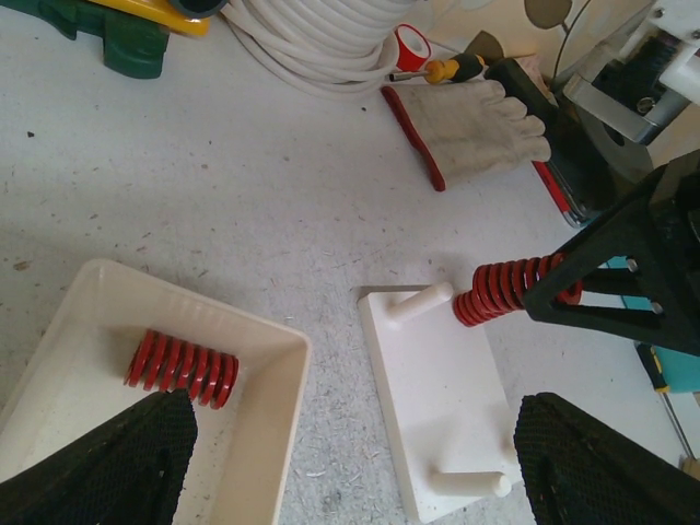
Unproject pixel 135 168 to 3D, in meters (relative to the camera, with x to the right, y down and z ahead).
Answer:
(-0.146, -0.065, 0.278)

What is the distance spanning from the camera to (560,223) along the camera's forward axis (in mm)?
569

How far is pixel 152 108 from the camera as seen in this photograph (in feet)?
0.992

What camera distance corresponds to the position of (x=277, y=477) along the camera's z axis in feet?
0.613

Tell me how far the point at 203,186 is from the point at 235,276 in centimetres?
6.9

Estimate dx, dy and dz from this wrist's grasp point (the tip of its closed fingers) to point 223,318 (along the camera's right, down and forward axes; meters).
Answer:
(-0.065, -0.009, 0.112)

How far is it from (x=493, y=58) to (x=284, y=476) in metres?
0.691

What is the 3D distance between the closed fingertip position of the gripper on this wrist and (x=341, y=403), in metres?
0.208

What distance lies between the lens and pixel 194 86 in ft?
1.079

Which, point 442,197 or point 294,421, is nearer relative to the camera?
point 294,421

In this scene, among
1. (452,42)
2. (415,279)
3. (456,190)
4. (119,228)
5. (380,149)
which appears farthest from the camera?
(452,42)

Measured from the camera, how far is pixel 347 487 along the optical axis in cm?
27.3

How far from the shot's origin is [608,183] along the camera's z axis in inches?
25.16

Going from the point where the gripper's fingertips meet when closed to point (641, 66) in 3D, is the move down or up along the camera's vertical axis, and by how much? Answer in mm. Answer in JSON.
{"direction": "up", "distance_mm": 107}

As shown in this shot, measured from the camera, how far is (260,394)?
235 mm

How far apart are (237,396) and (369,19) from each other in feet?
1.026

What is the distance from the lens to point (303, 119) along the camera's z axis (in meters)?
0.380

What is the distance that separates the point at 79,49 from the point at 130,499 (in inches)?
12.76

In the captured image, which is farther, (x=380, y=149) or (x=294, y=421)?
(x=380, y=149)

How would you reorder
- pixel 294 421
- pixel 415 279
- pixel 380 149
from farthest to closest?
1. pixel 380 149
2. pixel 415 279
3. pixel 294 421

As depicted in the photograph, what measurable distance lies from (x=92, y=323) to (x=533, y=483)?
22.6cm

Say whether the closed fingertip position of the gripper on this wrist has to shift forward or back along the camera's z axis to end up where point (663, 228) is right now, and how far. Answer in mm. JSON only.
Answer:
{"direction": "forward", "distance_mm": 57}

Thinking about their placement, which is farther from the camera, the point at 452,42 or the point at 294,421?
the point at 452,42

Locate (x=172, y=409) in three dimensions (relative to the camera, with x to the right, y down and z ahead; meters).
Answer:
(-0.037, 0.029, 0.085)

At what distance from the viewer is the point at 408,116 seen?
45.1cm

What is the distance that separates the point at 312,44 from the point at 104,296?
27.6 centimetres

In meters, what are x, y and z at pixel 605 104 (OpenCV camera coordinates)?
(0.093, -0.061, 0.157)
